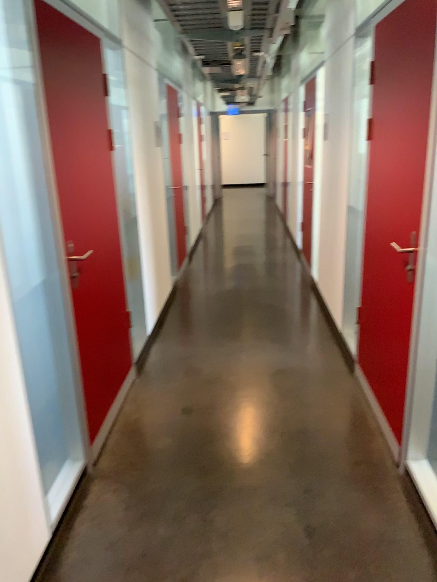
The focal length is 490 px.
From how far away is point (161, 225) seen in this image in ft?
14.2

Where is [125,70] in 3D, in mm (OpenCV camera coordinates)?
(-583, -1353, 3068)

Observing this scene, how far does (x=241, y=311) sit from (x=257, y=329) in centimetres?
47

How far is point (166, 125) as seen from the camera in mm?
4707

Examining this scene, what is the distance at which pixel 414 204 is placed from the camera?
2.20 metres

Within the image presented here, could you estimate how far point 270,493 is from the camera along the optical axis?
2.22 m

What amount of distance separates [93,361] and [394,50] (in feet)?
6.85

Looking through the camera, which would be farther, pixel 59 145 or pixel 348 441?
pixel 348 441

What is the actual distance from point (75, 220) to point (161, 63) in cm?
277

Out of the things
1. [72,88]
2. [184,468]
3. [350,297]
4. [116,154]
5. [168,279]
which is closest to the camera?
[72,88]

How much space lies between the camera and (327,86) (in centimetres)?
414

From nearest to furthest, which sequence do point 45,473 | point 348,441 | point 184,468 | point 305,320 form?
point 45,473 < point 184,468 < point 348,441 < point 305,320

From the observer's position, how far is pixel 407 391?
2293 mm

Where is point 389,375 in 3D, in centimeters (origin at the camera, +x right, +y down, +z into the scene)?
(88, 47, 250)

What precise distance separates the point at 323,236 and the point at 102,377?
2671 millimetres

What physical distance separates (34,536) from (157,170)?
311 cm

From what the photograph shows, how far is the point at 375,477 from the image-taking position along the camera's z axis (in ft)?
7.48

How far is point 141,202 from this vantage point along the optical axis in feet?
11.7

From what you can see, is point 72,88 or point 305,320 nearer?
point 72,88

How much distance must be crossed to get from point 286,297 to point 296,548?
3109 mm

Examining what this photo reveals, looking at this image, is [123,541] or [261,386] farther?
[261,386]

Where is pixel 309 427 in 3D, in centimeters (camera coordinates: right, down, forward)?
(51, 80, 272)

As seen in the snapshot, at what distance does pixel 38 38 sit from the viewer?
1893mm
